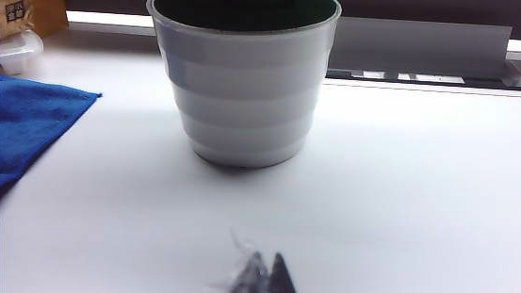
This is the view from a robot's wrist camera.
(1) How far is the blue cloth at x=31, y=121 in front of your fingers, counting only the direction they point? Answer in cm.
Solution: I'd say 29.4cm.
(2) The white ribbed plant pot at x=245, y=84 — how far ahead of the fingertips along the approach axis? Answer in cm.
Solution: Close to 22.1cm.
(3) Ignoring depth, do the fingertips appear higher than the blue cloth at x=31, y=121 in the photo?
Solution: No.
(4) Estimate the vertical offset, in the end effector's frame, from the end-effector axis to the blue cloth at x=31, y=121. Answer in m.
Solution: It's 0.145m down.
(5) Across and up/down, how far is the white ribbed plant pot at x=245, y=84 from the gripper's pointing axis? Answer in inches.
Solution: Shift 1.6in left and 2.6in down.
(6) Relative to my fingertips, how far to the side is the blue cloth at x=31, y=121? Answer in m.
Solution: Estimate: 0.266m left.
